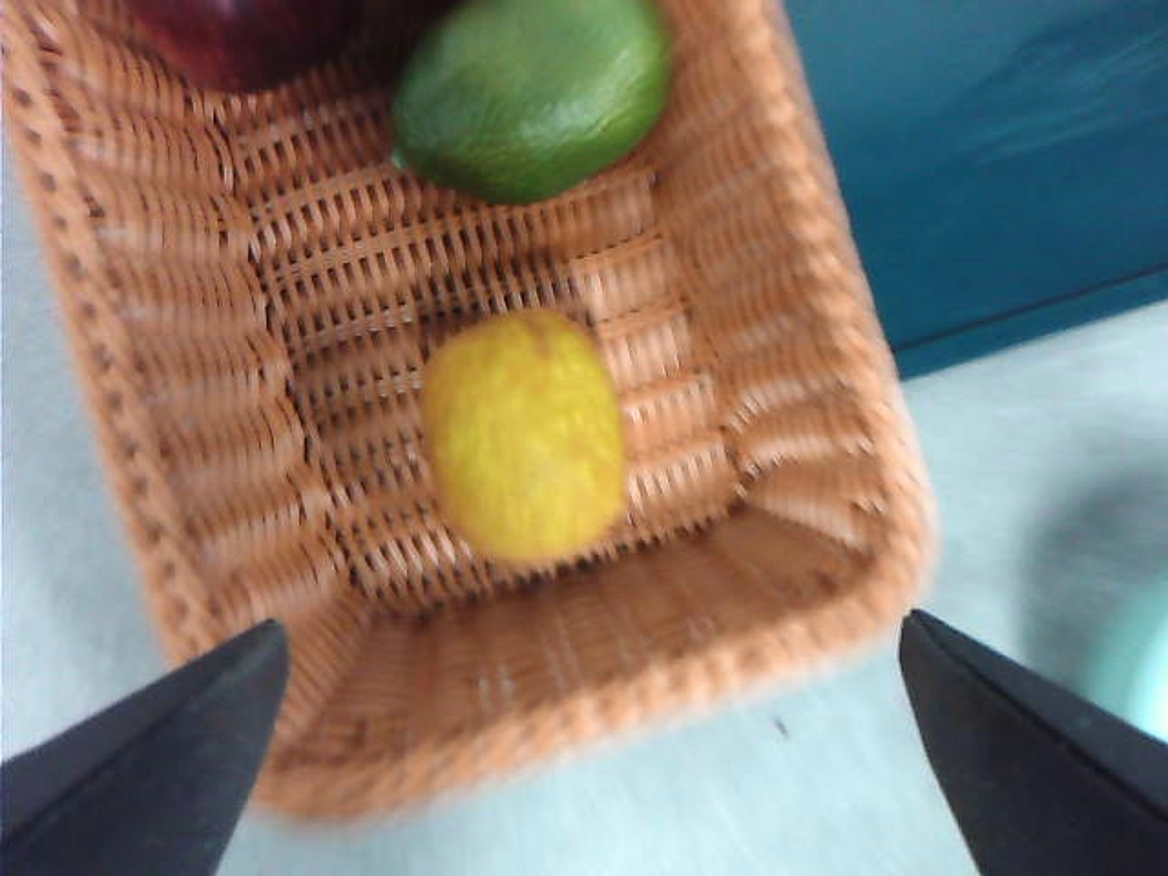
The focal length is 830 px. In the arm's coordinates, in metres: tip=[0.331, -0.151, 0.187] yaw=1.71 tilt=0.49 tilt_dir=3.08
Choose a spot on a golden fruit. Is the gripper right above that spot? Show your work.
Golden fruit: at (526, 437)
Where the gripper would land: (556, 584)
Offset right in the image ≈ -0.010 m
Offset up in the image ≈ 0.042 m
Image right, in the arm's axes = (cos(yaw), sin(yaw)) = (cos(1.71), sin(1.71)) = (-0.139, 0.990)
Image up, in the arm's axes = (-sin(yaw), cos(yaw)) = (-0.990, -0.139)
Move = offset right × image right + offset up × image up = -0.010 × (-0.139, 0.990) + 0.042 × (-0.990, -0.139) = (-0.040, -0.016) m
Goal = tip + move = (0.331, -0.151) + (-0.040, -0.016) = (0.291, -0.167) m
Distance to move = √((-0.040)² + (-0.016)²) = 0.043 m
Lined up (within 0.02 m)? 0.043 ≥ 0.02, so no
